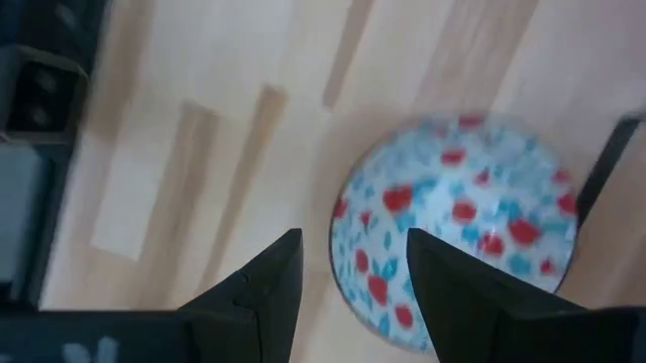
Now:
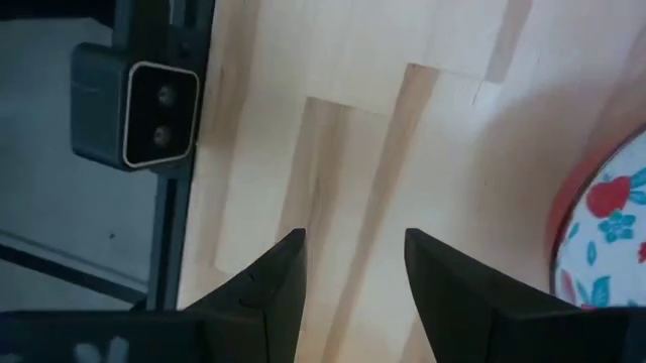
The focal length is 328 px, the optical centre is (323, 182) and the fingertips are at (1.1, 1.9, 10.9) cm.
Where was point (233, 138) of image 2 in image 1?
[117, 128]
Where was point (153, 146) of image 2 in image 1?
[32, 122]
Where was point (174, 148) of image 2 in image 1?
[52, 128]
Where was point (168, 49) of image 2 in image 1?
[56, 43]
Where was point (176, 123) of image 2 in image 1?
[56, 106]
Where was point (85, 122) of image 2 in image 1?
out of view
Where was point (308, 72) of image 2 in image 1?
[185, 79]
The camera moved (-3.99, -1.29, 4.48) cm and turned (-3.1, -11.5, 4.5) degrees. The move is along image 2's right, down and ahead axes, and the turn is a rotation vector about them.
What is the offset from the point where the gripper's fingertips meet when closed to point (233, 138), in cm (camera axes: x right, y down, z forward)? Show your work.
Match in image 1: (117, 128)
Lens distortion: small, but there's too little parallax to triangulate reliably
Depth by eye ≈ 17.3 cm
Right of the camera = (x - centre x) × depth / focal length = (233 - 323) × 17.3 / 328 = -4.7 cm
Down from the camera = (y - centre y) × depth / focal length = (138 - 182) × 17.3 / 328 = -2.3 cm
Offset = (right, down, depth) - fingertips = (-4.7, -2.3, 17.3) - (1.1, 1.9, 10.9) = (-5.8, -4.2, 6.4) cm
Between the fingers? no
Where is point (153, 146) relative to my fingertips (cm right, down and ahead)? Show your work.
Match in image 1: (32, 122)
Lens distortion: small, but there's too little parallax to triangulate reliably
Depth by eye ≈ 13.9 cm
Right of the camera = (x - centre x) × depth / focal length = (153 - 323) × 13.9 / 328 = -7.2 cm
Down from the camera = (y - centre y) × depth / focal length = (146 - 182) × 13.9 / 328 = -1.5 cm
Offset = (right, down, depth) - fingertips = (-7.2, -1.5, 13.9) - (1.1, 1.9, 10.9) = (-8.3, -3.4, 3.0) cm
Between the fingers? no
